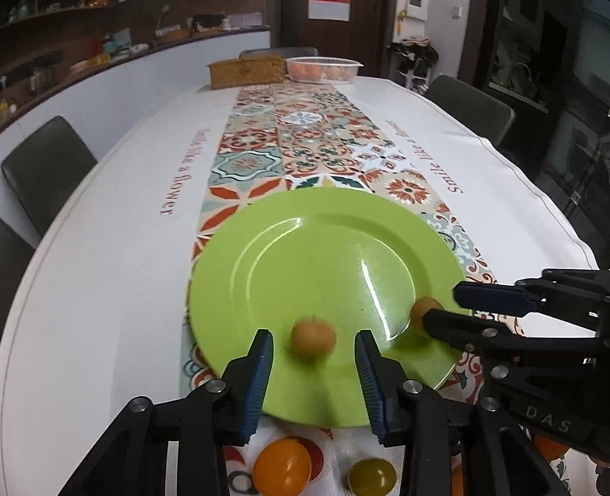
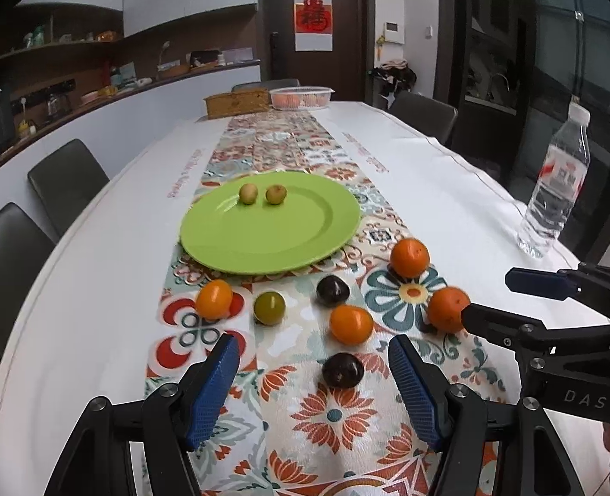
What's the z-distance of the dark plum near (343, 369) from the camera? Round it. 6 in
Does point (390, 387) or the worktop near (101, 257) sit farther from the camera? the worktop near (101, 257)
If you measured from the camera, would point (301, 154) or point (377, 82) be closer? point (301, 154)
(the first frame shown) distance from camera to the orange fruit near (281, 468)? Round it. 4 in
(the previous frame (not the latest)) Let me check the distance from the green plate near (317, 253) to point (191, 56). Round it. 71 in
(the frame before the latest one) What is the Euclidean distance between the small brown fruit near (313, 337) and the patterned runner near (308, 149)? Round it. 12 in
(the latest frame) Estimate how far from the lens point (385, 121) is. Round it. 31 in
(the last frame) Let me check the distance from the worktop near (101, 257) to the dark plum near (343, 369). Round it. 14 in
